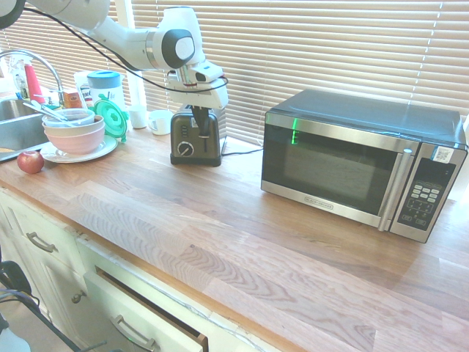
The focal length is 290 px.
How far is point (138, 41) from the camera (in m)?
0.665
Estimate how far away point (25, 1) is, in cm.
35.5
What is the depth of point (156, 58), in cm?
65.9
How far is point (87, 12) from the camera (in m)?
0.468
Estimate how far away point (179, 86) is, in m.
0.838
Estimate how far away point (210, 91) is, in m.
0.779
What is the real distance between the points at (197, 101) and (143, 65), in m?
0.179
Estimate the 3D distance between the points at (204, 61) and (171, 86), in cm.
14.5
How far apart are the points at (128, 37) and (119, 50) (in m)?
0.036
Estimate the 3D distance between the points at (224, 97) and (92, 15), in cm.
37.0
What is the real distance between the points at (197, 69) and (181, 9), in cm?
13.8
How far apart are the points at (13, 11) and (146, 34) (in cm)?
34.6
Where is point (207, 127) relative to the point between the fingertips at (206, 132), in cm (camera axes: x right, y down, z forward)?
0.4, -1.3, -2.1
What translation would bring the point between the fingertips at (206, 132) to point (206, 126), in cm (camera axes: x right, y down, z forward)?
0.3, -1.4, -2.6
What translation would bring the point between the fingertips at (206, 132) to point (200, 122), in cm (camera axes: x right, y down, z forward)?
-1.5, -2.5, -2.7
